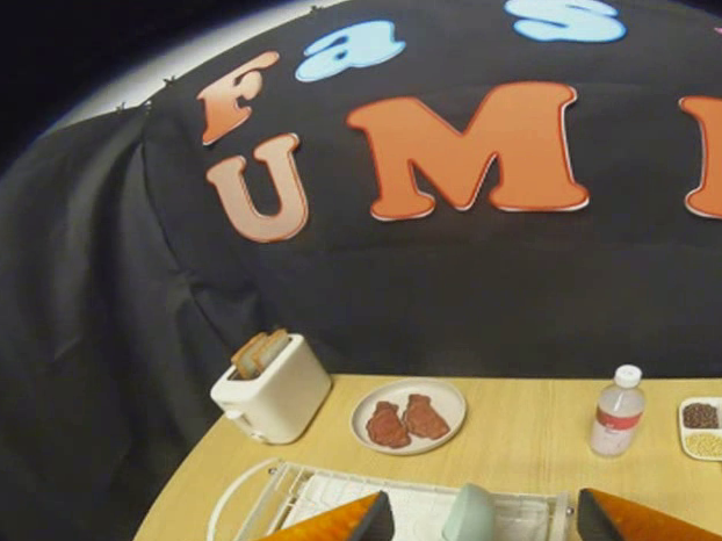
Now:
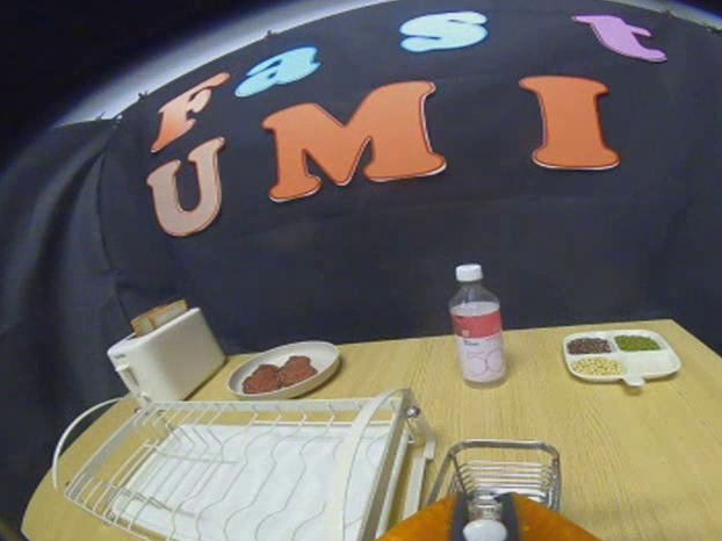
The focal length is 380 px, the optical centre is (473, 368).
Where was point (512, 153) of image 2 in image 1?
[660, 192]
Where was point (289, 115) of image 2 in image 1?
[383, 112]
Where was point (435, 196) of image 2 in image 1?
[569, 234]
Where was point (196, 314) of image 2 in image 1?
[300, 342]
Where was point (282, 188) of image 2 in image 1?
[386, 205]
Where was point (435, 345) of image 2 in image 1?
[557, 392]
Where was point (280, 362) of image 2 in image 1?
[399, 401]
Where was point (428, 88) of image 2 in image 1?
[568, 96]
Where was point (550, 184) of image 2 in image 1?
[693, 232]
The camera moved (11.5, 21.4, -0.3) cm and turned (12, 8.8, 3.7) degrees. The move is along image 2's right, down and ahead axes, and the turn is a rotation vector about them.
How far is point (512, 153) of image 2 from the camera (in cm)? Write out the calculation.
Match in image 1: (660, 192)
Lens distortion: too large to triangulate
Depth ≈ 53.6 cm
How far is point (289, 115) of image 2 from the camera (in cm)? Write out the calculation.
Match in image 1: (383, 112)
Lens distortion: too large to triangulate
Depth ≈ 48.8 cm
